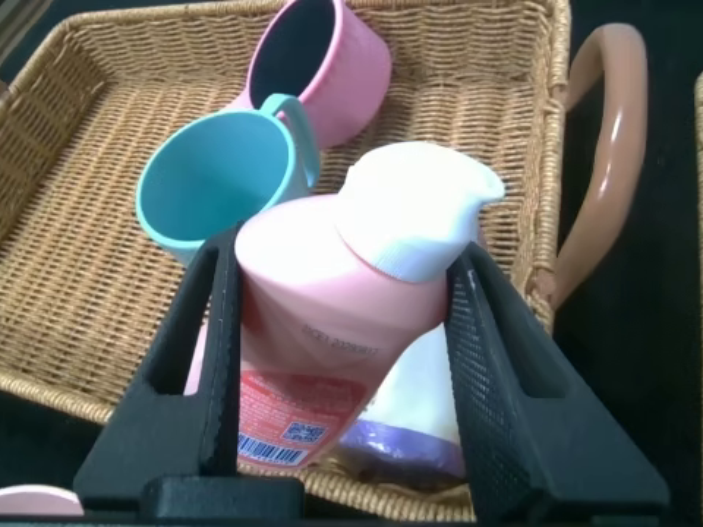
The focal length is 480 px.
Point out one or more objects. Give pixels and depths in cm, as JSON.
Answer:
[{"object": "pale pink bottle", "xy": [336, 306], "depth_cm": 9.3}]

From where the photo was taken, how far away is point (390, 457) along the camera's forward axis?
0.617 feet

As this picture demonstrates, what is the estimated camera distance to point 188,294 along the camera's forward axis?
3.66 inches

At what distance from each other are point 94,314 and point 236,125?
170mm

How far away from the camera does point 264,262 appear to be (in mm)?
96

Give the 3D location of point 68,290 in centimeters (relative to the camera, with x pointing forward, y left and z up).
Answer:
(31.8, 20.1, -1.9)

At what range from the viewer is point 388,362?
0.353ft

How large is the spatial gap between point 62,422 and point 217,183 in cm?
18.5

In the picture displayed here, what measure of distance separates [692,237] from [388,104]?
198mm

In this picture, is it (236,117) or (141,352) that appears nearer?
(236,117)

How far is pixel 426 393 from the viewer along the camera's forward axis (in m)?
0.194

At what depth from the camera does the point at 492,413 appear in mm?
82

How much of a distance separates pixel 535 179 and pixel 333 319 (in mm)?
174

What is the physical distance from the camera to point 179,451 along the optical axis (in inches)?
2.56

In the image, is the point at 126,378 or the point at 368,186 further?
the point at 126,378

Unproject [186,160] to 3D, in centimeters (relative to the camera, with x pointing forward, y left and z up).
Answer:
(24.4, 8.7, 5.5)

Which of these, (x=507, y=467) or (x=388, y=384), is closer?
(x=507, y=467)

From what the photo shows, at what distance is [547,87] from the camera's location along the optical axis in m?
0.258
